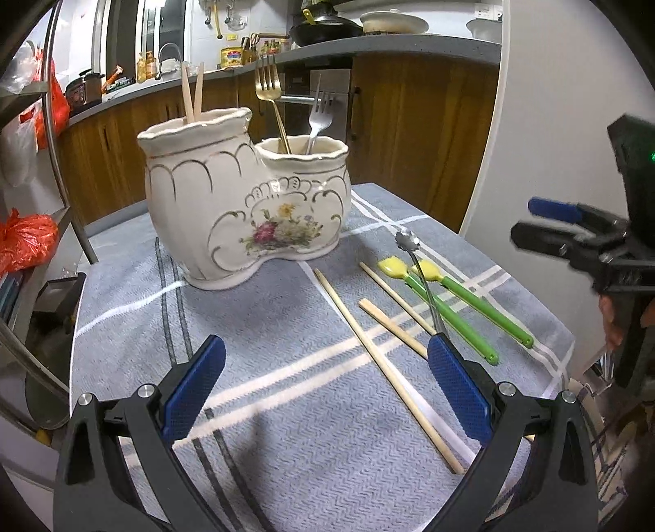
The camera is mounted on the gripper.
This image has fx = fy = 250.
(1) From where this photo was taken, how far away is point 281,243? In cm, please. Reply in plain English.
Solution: It's roughly 20.9 cm from the lens.
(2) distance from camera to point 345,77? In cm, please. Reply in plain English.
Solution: Somewhere near 52.7 cm.
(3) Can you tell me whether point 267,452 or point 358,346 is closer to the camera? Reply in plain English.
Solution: Should be point 267,452.
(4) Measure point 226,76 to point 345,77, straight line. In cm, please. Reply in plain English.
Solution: I get 103.5 cm.
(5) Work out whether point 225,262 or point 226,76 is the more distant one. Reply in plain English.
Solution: Point 226,76.
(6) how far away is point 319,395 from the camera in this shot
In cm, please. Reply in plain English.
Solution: Somewhere near 13.8 cm.
